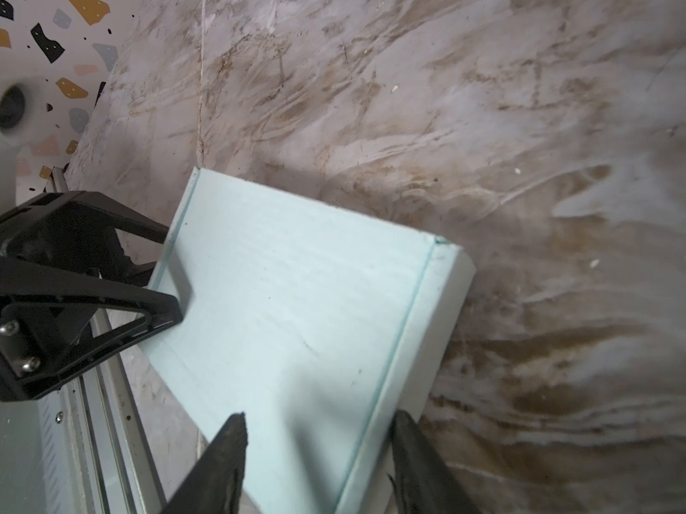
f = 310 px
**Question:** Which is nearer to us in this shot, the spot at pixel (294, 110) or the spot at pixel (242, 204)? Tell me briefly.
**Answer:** The closer one is the spot at pixel (242, 204).

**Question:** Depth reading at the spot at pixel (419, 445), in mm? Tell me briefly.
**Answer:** Around 80 millimeters.

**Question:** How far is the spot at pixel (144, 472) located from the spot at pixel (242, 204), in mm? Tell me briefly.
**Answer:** The distance is about 194 millimeters.

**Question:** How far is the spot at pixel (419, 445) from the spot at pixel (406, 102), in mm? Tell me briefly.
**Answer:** Close to 142 millimeters.

